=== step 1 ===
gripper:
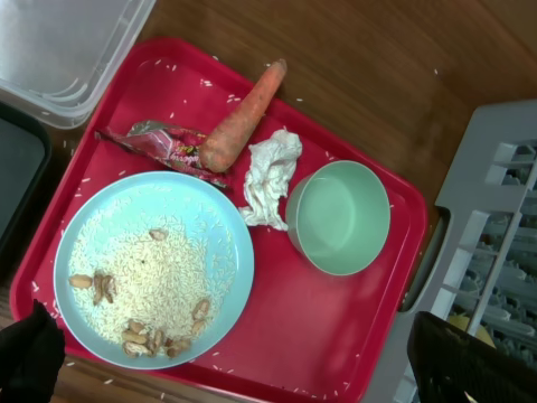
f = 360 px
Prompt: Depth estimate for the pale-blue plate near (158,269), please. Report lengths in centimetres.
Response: 33.7cm

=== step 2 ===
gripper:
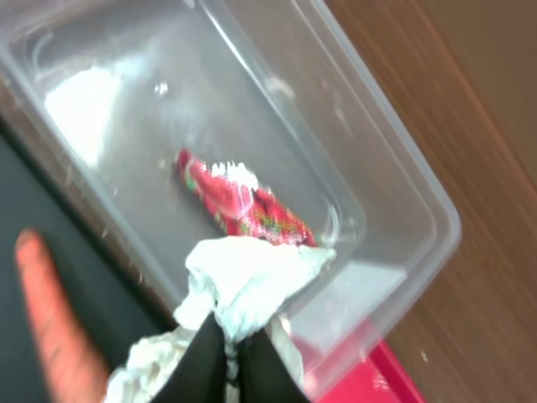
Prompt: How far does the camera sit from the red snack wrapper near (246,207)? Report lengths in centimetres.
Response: 27.0cm

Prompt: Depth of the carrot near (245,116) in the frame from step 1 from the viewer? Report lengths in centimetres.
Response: 34.3cm

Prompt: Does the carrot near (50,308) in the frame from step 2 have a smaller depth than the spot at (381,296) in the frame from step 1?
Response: yes

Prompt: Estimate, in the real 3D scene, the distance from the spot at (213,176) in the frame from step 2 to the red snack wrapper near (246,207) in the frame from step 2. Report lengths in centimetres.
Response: 3.3cm

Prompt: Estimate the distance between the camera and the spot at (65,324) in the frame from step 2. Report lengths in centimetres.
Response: 23.1cm

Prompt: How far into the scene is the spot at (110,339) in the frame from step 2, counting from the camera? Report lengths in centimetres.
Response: 25.2cm

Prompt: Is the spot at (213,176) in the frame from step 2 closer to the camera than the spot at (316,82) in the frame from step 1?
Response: yes

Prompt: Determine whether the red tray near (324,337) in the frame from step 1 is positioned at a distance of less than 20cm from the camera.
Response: no

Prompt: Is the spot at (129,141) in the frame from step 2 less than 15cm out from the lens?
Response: no

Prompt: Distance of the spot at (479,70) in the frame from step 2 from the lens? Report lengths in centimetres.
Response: 43.8cm

